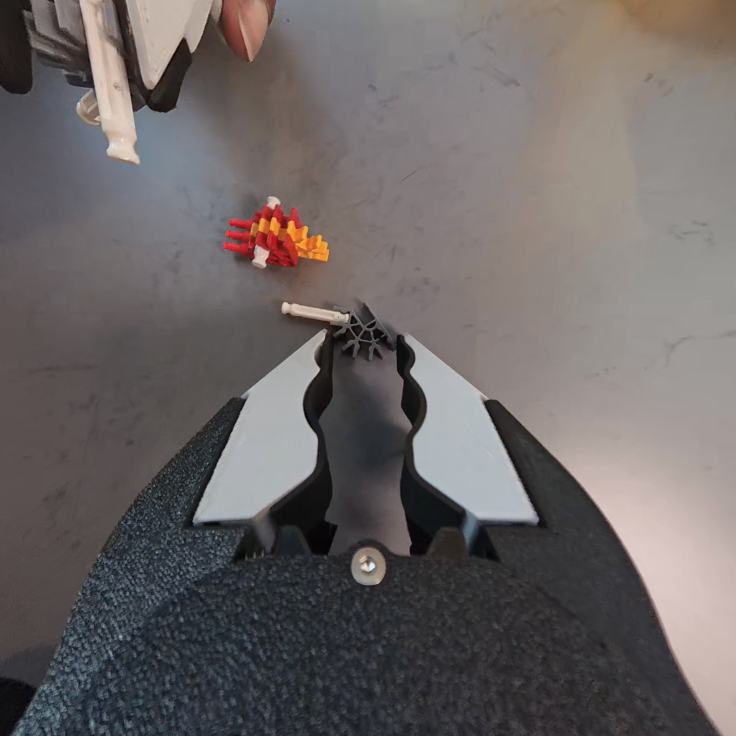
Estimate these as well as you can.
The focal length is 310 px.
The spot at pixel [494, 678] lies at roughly 1.6 inches from the camera.
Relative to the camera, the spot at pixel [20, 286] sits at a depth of 6.1 inches.
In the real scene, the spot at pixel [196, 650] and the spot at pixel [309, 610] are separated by 0.6 inches, point to point.
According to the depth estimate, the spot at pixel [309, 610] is 1.8 inches from the camera.
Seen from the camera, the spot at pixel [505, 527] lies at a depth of 2.4 inches.
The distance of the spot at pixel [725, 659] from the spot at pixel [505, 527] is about 7.7 inches.
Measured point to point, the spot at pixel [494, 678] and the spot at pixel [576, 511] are 1.5 inches apart.
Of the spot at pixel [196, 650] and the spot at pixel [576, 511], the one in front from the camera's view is the spot at pixel [196, 650].
